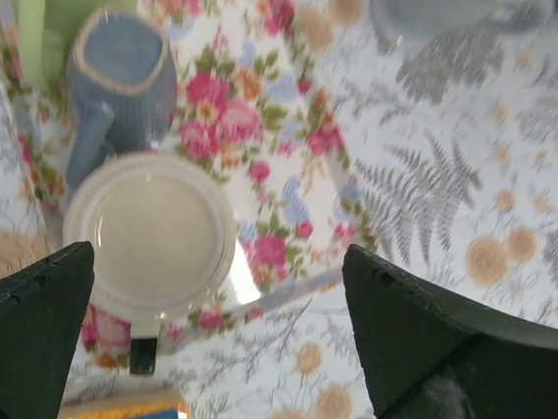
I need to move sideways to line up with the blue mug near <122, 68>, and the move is 1.8 in to the left.
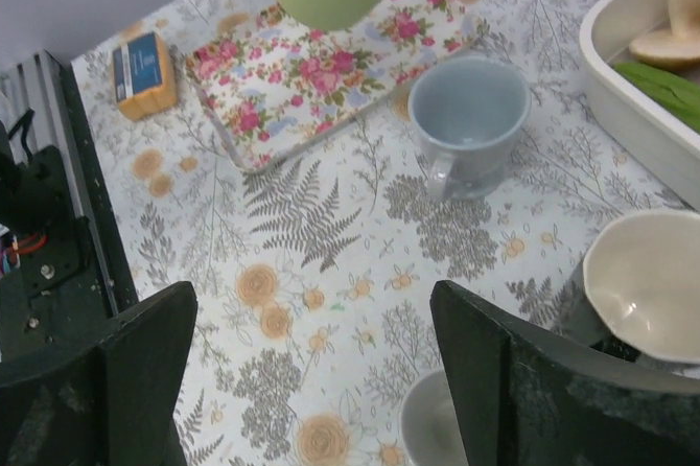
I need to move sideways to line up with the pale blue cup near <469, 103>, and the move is 5.0 in to the right.
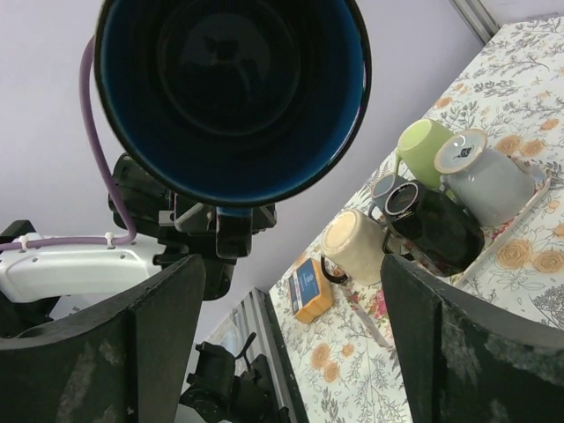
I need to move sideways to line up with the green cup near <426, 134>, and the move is 7.0 in to the right.
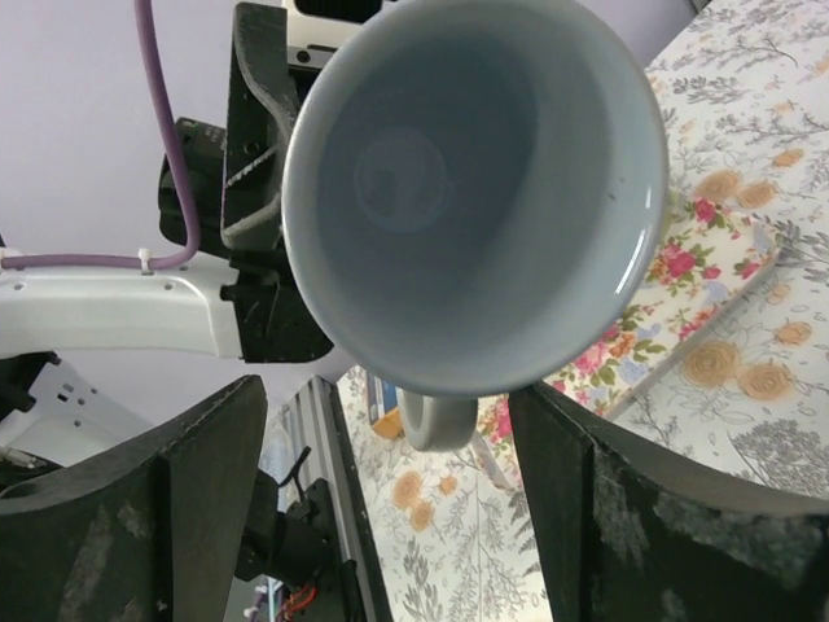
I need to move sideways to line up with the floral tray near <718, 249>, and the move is 10.6 in to the right.
